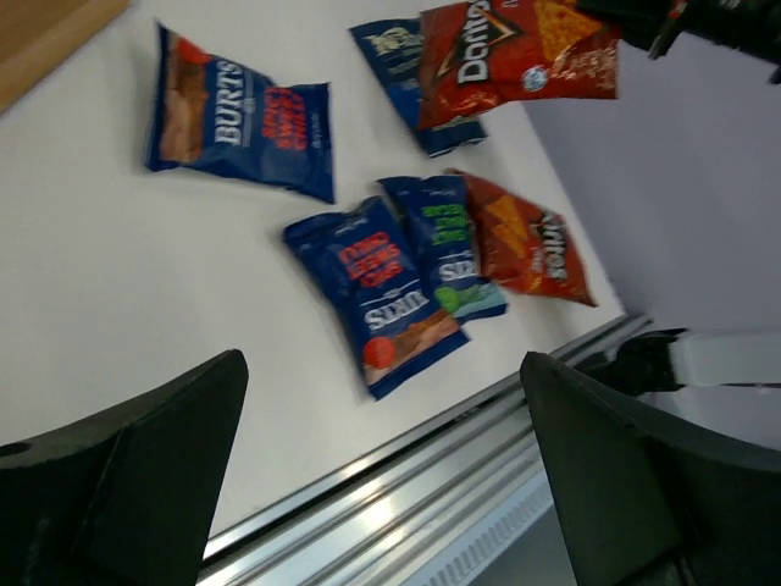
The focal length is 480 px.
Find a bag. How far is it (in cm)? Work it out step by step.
Position in the image: (223, 122)
Endpoints: (156, 97), (328, 129)
Span in pixels = √((328 - 156)² + (129 - 97)²) = 175 px
Physical span ≈ 16.7 cm
Depth = focal length × physical span / span in pixels = 480 × 16.7 / 175 = 45.8 cm
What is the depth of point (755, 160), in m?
0.698
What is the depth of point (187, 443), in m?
0.104
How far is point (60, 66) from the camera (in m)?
0.398
